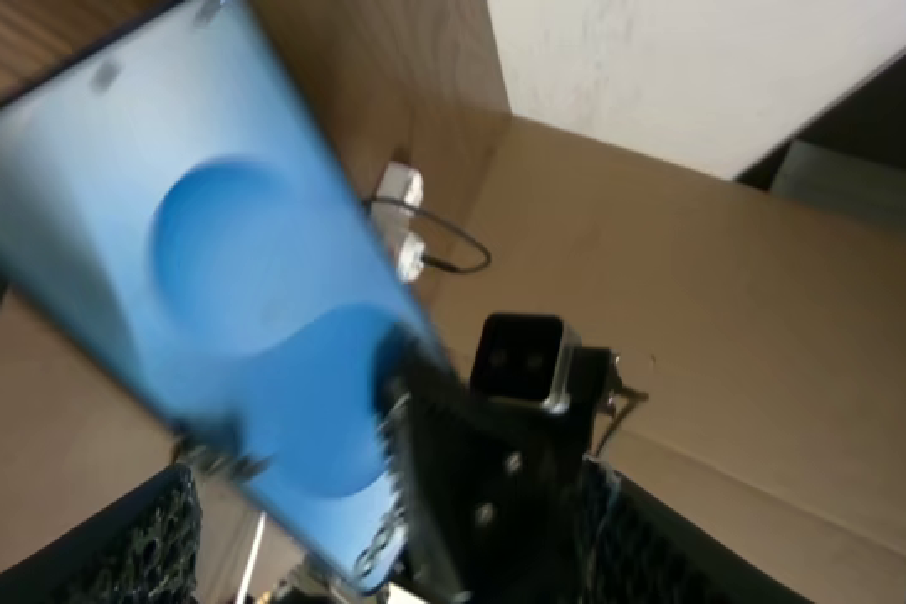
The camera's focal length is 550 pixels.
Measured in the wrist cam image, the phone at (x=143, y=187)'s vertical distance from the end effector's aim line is 0.045 m up.
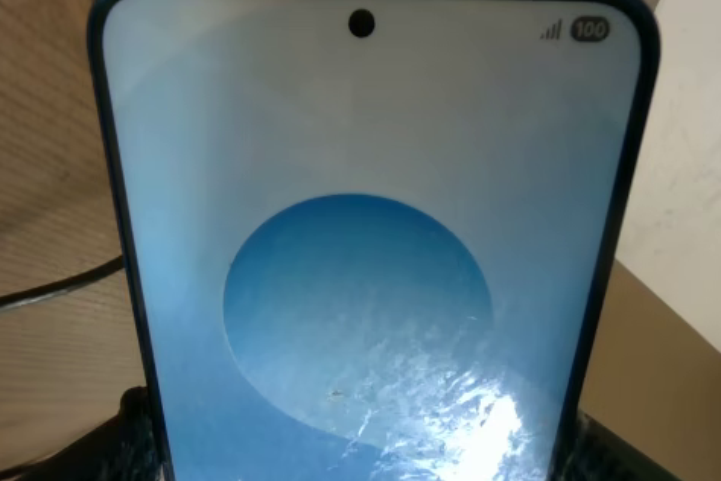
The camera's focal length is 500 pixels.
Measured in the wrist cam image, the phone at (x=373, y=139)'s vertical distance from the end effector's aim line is 0.057 m up.
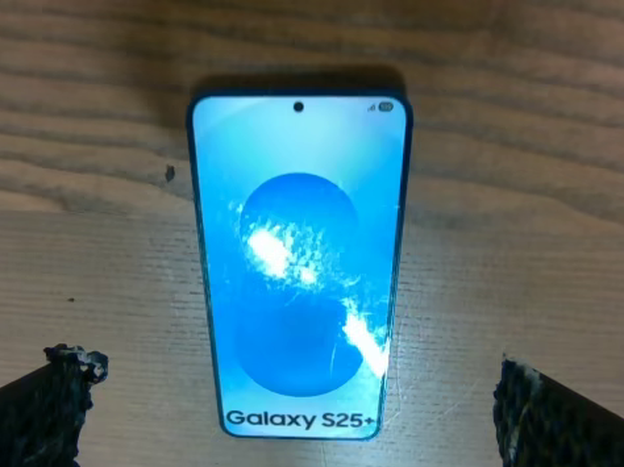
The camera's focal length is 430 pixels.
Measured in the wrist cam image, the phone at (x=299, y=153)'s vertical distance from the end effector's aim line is 0.033 m up.
